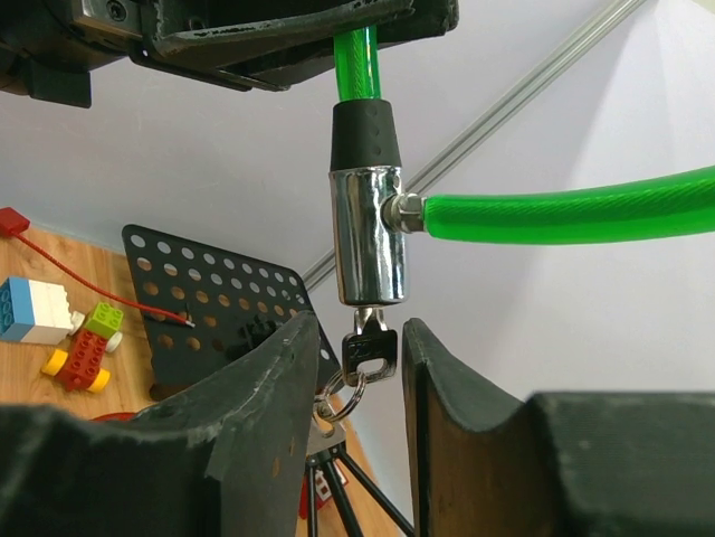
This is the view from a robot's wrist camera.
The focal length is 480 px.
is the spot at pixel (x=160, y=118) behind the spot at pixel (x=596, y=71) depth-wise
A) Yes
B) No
B) No
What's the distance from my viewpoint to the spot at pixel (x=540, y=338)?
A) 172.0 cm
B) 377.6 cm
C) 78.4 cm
C) 78.4 cm
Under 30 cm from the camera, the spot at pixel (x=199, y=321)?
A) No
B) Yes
A) No
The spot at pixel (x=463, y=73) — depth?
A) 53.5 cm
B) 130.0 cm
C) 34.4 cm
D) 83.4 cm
D) 83.4 cm
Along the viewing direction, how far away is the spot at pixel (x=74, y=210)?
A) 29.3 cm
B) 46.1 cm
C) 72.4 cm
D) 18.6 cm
C) 72.4 cm
